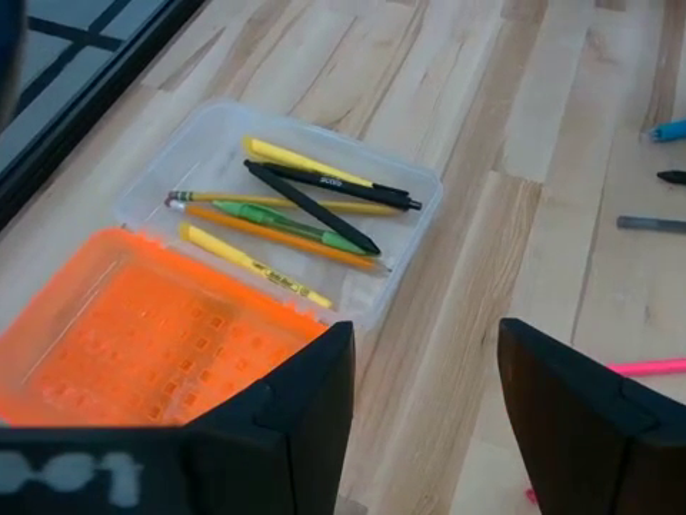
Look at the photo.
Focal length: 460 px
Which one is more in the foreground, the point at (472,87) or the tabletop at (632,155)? the tabletop at (632,155)
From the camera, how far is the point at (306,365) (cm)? approx. 8.1 cm
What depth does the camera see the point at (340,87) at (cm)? approx. 43.5 cm
